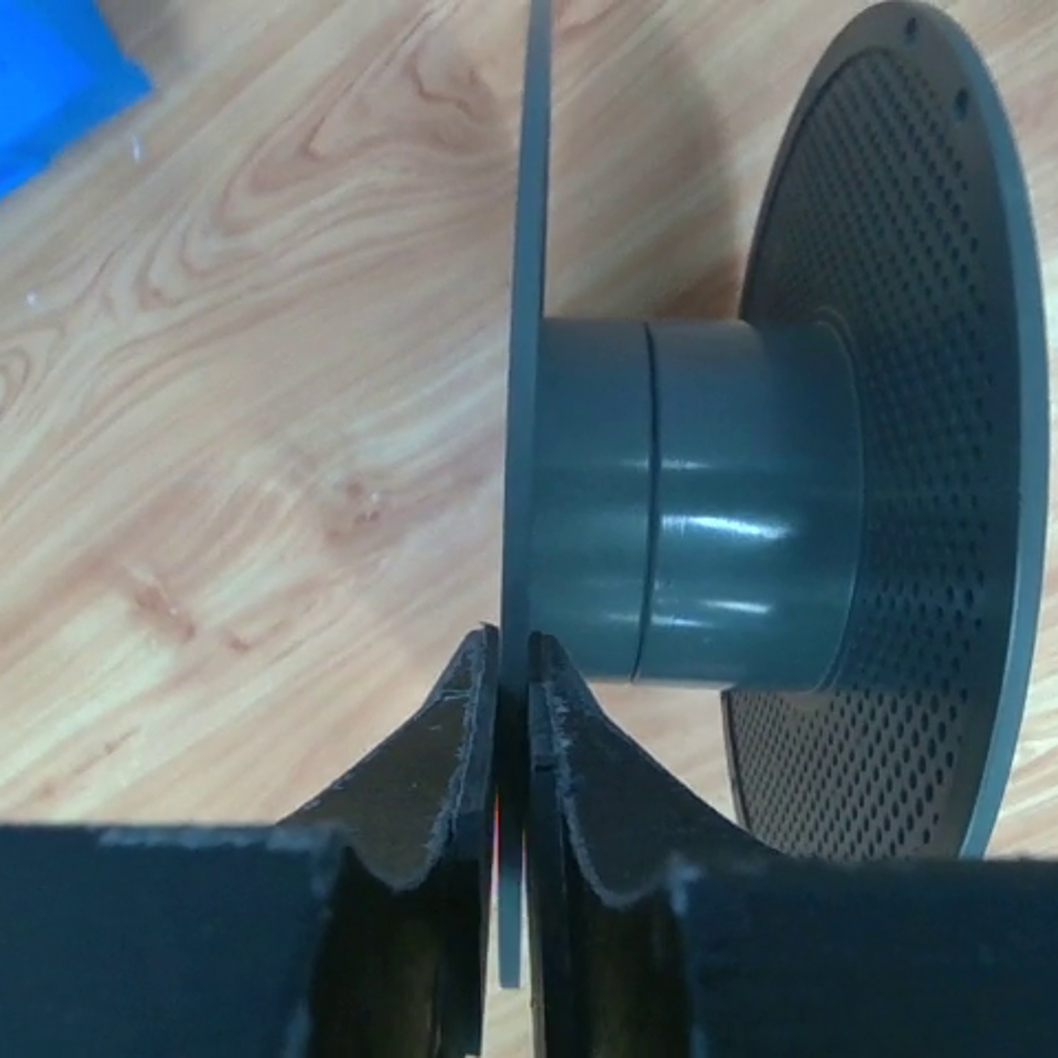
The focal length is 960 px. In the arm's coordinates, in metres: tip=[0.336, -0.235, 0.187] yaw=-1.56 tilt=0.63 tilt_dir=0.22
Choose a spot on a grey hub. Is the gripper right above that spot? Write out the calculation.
Grey hub: at (695, 497)
Spot straight below the gripper: (537, 588)
Error right in the picture ≈ 0.027 m
Error up in the picture ≈ 0.019 m
Picture right, in the arm's axes = (cos(yaw), sin(yaw)) = (cos(-1.56), sin(-1.56)) = (0.011, -1.000)
Picture up, in the arm's axes = (-sin(yaw), cos(yaw)) = (1.000, 0.011)
Move = error right × picture right + error up × picture up = 0.027 × (0.011, -1.000) + 0.019 × (1.000, 0.011) = (0.019, -0.027) m
New position = tip + move = (0.336, -0.235) + (0.019, -0.027) = (0.355, -0.262) m
Length of the move = √(0.019² + (-0.027)²) = 0.033 m
Lined up (within 0.02 m)? 0.033 ≥ 0.02, so no
